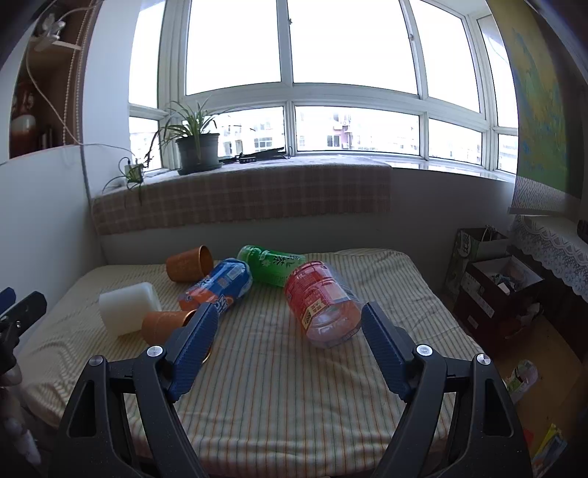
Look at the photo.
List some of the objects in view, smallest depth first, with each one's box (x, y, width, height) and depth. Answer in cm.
1. brown plastic cup: [141, 310, 55, 35], 23.0 cm
2. clear plastic bottle: [284, 261, 79, 87], 23.4 cm
3. blue snack bag: [179, 258, 73, 58], 33.3 cm
4. green plastic bottle: [237, 245, 70, 42], 37.7 cm
5. brown plastic cup: [166, 245, 48, 37], 38.7 cm
6. cardboard box: [443, 227, 66, 74], 52.8 cm
7. plaid cloth: [92, 157, 300, 78], 54.6 cm
8. potted plant: [146, 101, 76, 74], 56.1 cm

